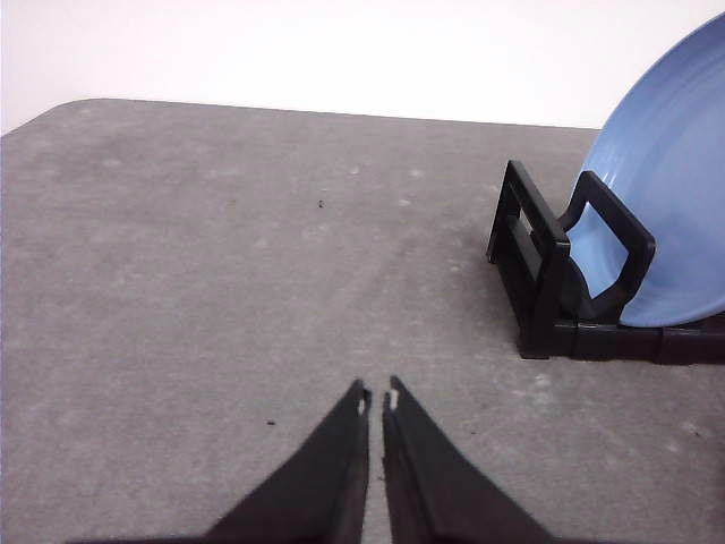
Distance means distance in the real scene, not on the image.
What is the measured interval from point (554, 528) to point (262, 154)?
46.2 centimetres

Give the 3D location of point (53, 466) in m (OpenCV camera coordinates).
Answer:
(-0.144, 0.087, 0.230)

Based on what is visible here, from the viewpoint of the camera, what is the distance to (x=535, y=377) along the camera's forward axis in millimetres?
298

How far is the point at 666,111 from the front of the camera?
0.37m

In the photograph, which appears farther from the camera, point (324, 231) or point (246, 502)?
point (324, 231)

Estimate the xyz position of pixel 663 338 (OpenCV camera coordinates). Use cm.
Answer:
(16.7, 3.9, 30.2)

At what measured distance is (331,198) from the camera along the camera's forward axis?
1.582ft

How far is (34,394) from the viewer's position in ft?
0.87

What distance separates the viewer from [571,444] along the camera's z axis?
25.9cm

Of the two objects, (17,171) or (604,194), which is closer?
(604,194)

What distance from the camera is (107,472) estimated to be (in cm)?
23.0

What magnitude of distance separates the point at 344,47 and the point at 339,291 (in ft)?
1.42

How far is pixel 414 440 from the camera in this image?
3.69 inches

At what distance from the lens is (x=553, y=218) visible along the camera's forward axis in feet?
0.97

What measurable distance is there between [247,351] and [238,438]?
0.200 ft

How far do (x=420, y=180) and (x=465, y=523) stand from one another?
479 mm

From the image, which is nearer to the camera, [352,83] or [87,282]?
[87,282]
